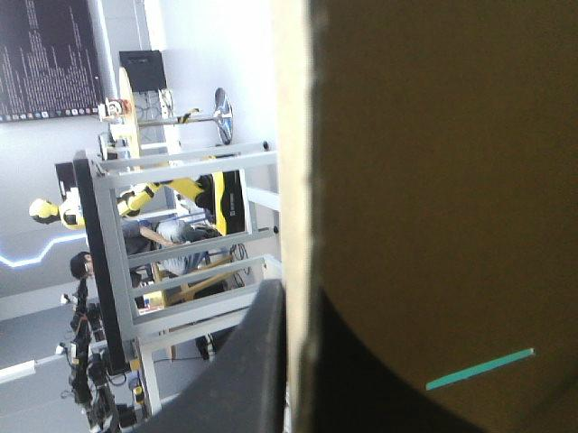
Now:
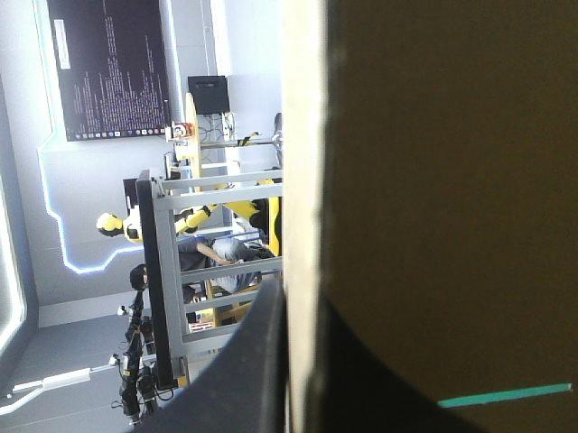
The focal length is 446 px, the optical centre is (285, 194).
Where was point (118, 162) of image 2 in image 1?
[47, 146]
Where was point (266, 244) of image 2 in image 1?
[213, 223]
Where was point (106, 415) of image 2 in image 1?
[55, 406]
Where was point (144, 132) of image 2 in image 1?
[74, 111]
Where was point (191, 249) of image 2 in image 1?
[135, 234]
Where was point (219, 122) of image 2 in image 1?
[156, 99]
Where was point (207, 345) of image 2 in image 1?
[157, 326]
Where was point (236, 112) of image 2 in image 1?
[173, 88]
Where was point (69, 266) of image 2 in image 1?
[3, 260]
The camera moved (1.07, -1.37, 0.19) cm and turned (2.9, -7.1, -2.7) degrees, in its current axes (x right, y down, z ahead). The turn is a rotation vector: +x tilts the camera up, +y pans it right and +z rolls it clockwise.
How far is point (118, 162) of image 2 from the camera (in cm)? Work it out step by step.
Same point in image 1: (47, 146)
Lens distortion: small
Without the rotation = (47, 146) rotated by (-2.9, 7.1, 2.7) degrees = (117, 162)
Shift in x = 117 - 118 = -1 px, too small to triangulate
Depth: about 486.6 cm
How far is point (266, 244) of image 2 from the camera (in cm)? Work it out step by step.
Same point in image 1: (213, 223)
Lens distortion: small
Without the rotation = (213, 223) rotated by (-2.9, 7.1, 2.7) degrees = (267, 243)
Shift in x = 267 - 266 = 1 px, too small to triangulate
Depth: about 357.0 cm
